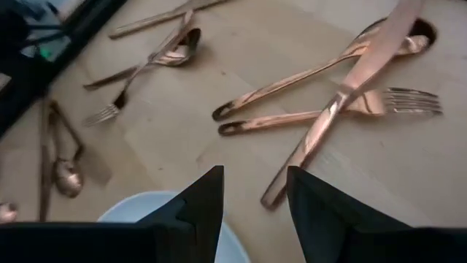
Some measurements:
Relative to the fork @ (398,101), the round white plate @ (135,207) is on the left in the image.
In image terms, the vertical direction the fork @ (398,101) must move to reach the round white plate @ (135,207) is down.
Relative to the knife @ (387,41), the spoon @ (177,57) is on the left in the image.
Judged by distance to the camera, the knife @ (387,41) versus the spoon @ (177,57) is closer.
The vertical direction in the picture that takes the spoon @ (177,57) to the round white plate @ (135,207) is down.
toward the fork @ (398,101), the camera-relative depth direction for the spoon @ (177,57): closer
